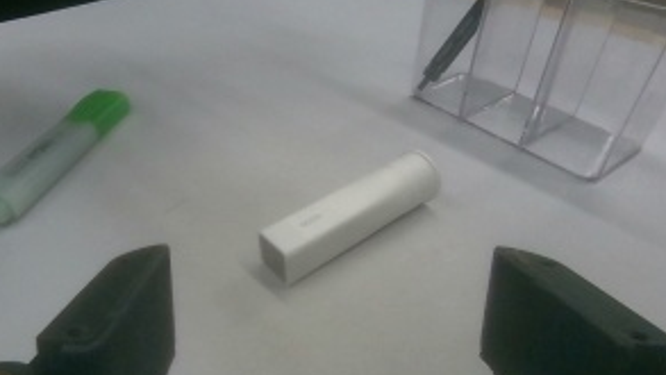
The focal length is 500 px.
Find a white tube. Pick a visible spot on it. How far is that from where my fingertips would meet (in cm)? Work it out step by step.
Where the fingertips would meet: at (322, 272), depth: about 11.2 cm
White tube: at (351, 214), depth: about 20.8 cm
Ahead = object depth - fingertip depth = 20.8 - 11.2 = 9.6 cm
Right of the fingertips: about 2.0 cm
Down from the fingertips: about -1.8 cm
Distance = sqrt(ahead^2 + right^2 + down^2) = sqrt(9.6^2 + 2.0^2 + (-1.8)^2) = 10.0 cm
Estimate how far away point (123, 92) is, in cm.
33.6
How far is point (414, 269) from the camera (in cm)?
21.3
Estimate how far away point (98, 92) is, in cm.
30.7
